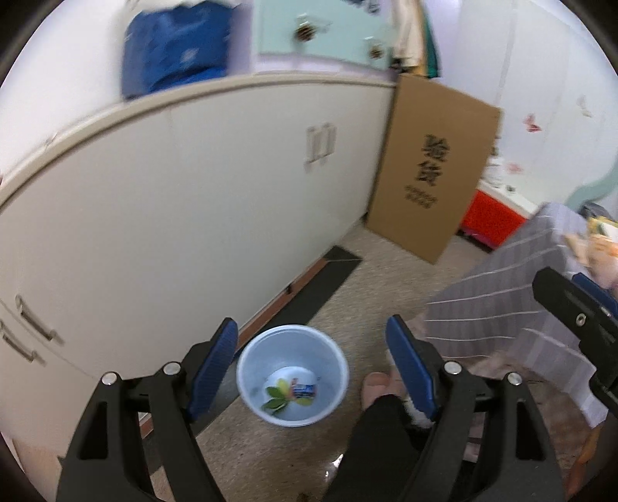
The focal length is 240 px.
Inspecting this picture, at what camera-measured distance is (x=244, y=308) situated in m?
0.691

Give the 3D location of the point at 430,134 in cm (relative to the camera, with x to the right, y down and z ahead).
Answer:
(47.5, -48.6, 76.3)

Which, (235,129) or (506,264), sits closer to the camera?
(506,264)

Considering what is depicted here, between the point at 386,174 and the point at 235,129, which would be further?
the point at 386,174

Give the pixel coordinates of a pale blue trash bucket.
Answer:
(247, 377)

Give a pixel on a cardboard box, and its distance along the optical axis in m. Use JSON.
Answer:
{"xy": [433, 166], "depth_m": 0.840}

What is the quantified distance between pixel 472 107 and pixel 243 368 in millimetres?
1093

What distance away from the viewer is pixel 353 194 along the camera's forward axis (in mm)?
957

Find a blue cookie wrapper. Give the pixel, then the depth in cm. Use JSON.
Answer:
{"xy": [304, 390], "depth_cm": 64.6}

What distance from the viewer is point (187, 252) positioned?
1.342 ft

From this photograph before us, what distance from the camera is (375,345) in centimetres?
80.2

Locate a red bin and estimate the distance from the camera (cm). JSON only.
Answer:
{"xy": [491, 220], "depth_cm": 106.9}

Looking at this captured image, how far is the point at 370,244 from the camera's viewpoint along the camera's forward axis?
1166mm

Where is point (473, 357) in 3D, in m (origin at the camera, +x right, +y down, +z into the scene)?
(0.281, 0.173, 0.313)

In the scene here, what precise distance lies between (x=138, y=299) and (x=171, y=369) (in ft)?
1.279

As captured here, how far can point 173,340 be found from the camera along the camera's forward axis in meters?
0.473

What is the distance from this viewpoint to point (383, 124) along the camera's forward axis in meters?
0.844

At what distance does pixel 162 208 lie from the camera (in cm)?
31.7

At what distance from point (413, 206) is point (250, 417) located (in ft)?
3.487

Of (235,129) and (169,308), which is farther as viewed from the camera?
(169,308)

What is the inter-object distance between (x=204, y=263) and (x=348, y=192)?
0.630 metres
